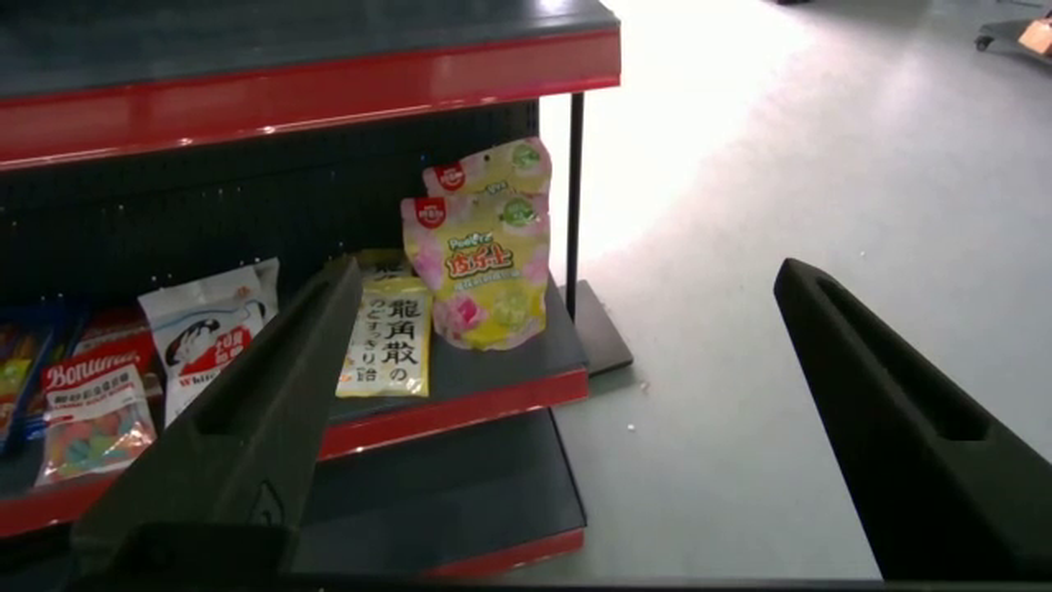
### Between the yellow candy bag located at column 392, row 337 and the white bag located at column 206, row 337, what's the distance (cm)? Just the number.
23.4

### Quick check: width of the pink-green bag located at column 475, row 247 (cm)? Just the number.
15.5

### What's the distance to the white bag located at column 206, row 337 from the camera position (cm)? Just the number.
69.0

